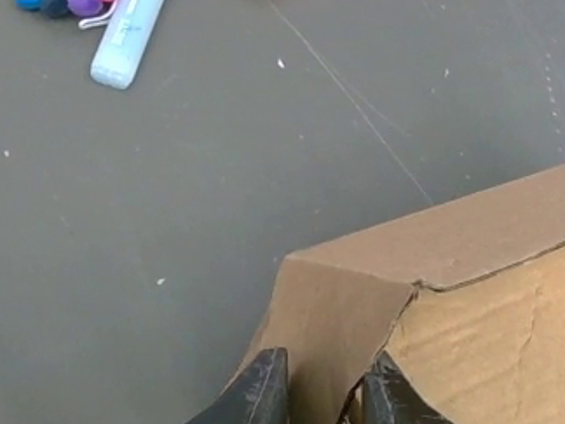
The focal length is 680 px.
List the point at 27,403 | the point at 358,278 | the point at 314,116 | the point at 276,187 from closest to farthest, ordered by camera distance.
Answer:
the point at 358,278 → the point at 27,403 → the point at 276,187 → the point at 314,116

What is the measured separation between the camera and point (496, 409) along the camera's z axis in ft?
0.558

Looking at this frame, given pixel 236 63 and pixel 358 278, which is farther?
pixel 236 63

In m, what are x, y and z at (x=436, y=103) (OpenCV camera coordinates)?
(0.100, -0.070, 0.446)

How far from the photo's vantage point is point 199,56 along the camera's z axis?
0.422 meters

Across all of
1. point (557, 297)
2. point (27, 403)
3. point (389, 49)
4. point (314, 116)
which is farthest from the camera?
point (389, 49)

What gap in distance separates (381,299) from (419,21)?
377mm

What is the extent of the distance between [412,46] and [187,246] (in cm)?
21.0

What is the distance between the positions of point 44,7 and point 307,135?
16.5 cm

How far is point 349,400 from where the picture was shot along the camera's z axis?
5.21 inches

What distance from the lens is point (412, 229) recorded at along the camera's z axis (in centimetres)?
17.7

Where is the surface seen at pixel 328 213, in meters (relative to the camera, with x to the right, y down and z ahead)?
(0.027, 0.001, 0.396)

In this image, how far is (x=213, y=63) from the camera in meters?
0.422

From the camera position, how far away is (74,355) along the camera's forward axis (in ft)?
1.095

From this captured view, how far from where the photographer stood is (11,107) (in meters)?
0.382

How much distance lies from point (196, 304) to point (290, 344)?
0.677 feet

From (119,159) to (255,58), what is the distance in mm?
108

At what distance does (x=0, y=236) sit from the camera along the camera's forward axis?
0.351 m

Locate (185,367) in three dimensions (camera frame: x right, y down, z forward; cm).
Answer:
(-4.9, 7.9, 34.2)

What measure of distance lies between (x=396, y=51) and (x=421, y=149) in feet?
0.238

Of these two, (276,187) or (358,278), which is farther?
(276,187)

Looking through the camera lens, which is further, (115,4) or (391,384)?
(115,4)

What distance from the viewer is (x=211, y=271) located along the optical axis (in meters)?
0.367
